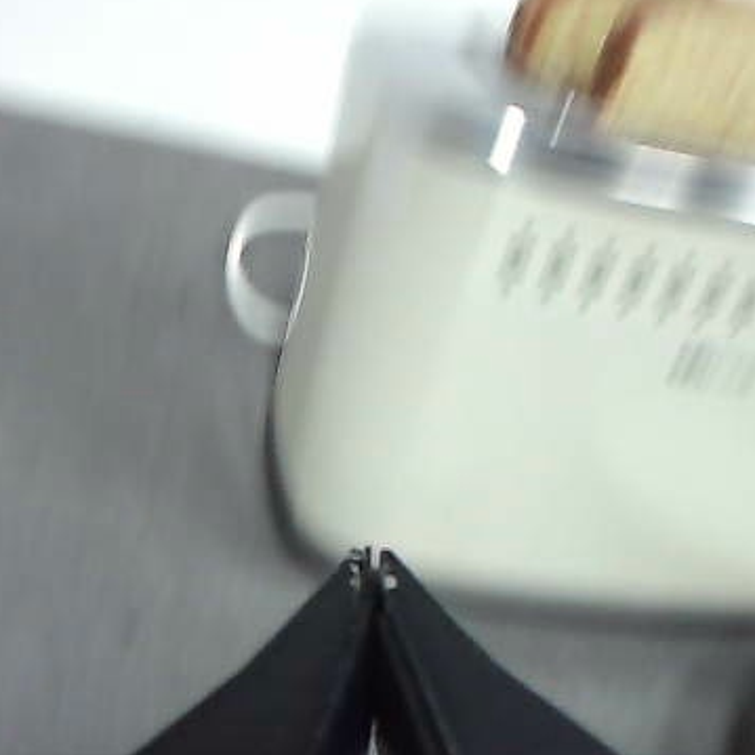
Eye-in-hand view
| fingertip plane to the bread seen at (741, 78) (cm) | 22 |
| up-down alignment to the bread seen at (741, 78), tool frame (cm; positive means up) | 6 |
| side offset the bread seen at (741, 78) (cm; count left as positive) | -12 |
